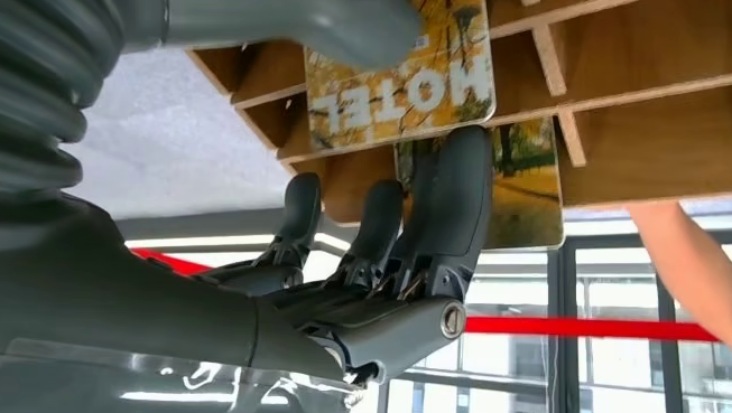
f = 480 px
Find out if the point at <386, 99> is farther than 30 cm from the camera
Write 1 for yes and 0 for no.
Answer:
0
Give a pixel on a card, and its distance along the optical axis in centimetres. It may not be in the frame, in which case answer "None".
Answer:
<406, 74>, 11.5 cm
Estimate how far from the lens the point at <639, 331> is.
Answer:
102.0 cm
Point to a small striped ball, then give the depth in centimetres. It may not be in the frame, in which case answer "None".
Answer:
None
